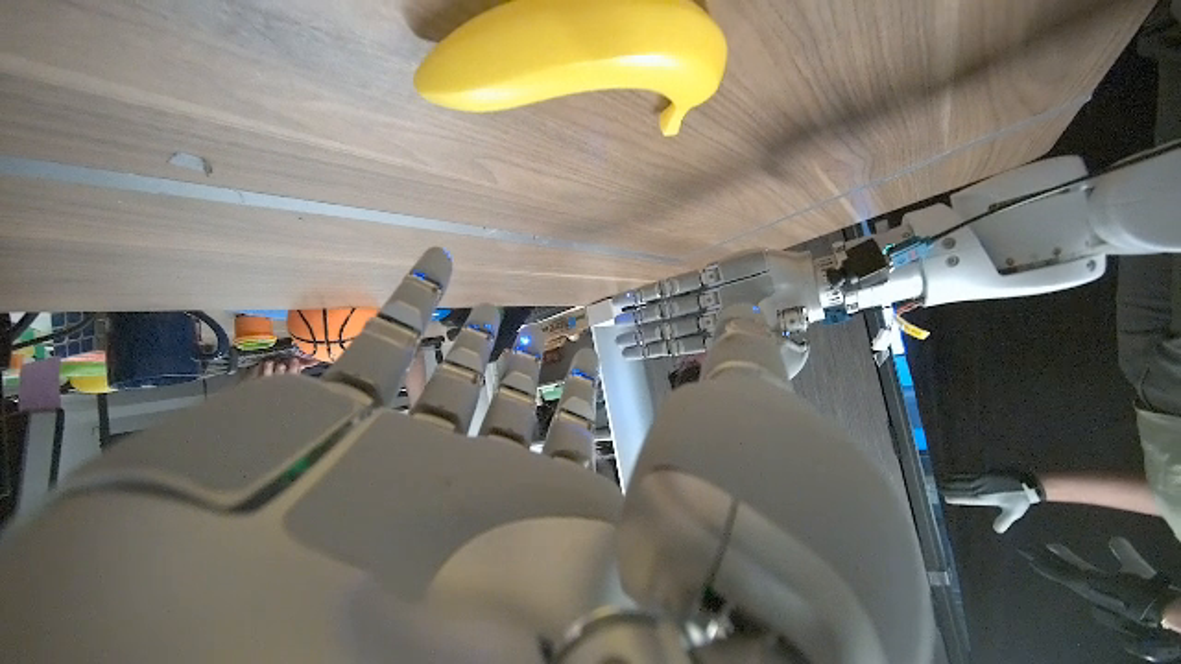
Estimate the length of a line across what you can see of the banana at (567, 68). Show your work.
Real span ≈ 14.3 cm
Opposite edges: (419, 68), (726, 68)
Apparent span = 726 - 419 = 307 px
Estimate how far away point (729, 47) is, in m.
0.23
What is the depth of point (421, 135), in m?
0.24
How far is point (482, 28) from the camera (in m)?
0.17
